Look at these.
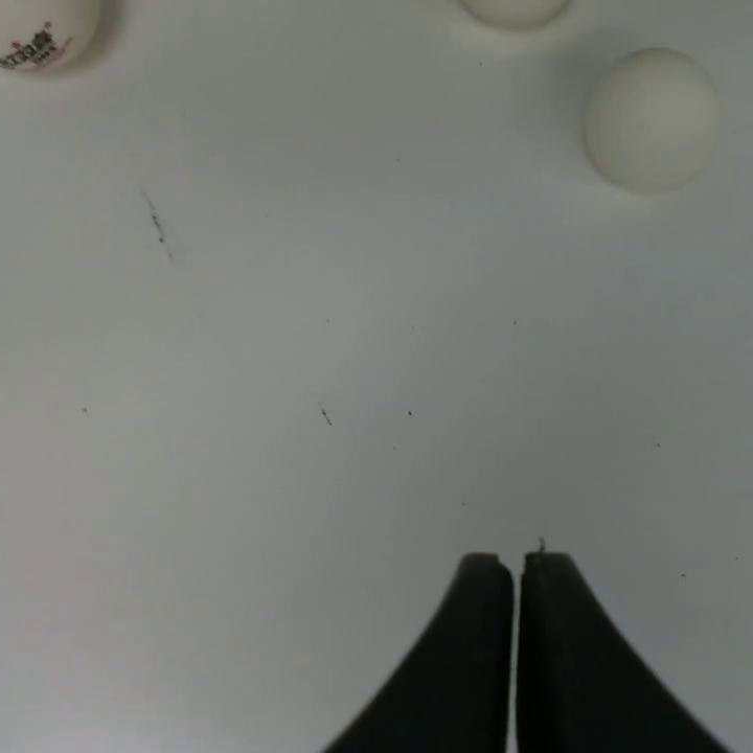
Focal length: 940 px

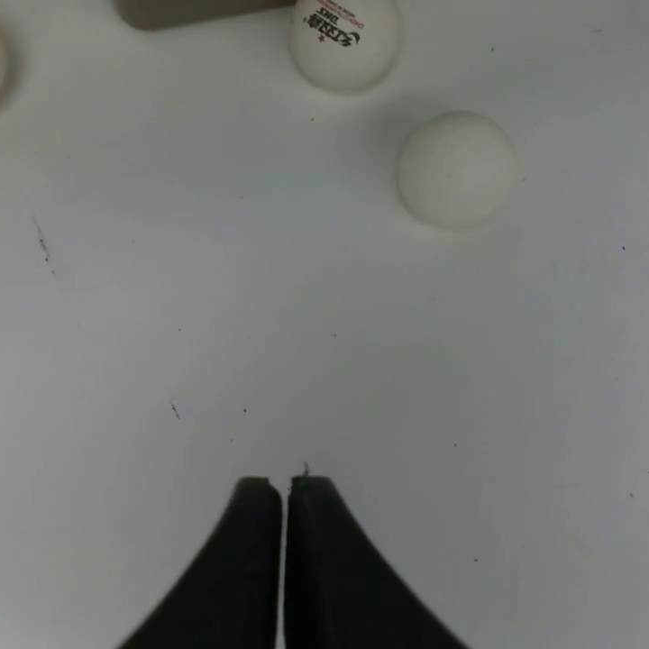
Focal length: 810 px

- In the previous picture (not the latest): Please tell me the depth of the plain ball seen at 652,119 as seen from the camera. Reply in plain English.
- In camera coordinates, the plain ball seen at 652,119 has a depth of 10.5 in.
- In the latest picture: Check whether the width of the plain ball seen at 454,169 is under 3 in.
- yep
